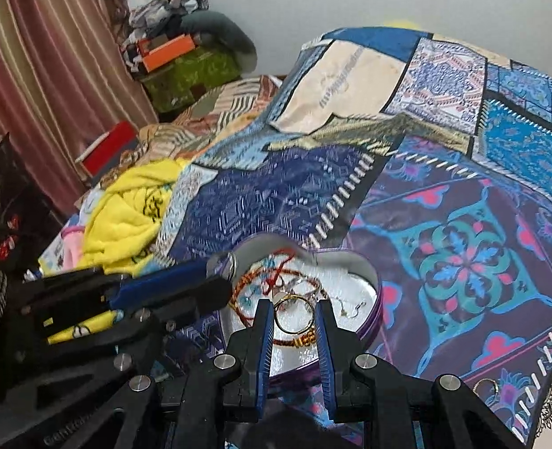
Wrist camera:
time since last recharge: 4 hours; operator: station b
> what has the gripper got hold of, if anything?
a thin gold hoop
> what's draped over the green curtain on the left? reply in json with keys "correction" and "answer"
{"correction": "the curtain on the left is reddish brown, not green", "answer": "nothing can be seen draped over it"}
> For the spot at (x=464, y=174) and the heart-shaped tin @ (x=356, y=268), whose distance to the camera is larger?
My answer is the spot at (x=464, y=174).
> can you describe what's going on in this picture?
a black gripper is holding a thin gold hoop above an open purple container with a pale inside and some jewelry in it. it's all on a colourful patchwork cover with blue, purple and floral patches. behind it there's a bright yellow cloth-like thing, a jumble of other items, a reddish brown curtain and a pale wall.
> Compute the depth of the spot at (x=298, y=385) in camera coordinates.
13.5 cm.
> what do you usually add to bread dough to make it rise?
yeast
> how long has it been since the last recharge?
4 hours
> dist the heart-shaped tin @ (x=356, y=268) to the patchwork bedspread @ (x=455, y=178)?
They're about 12.7 cm apart.
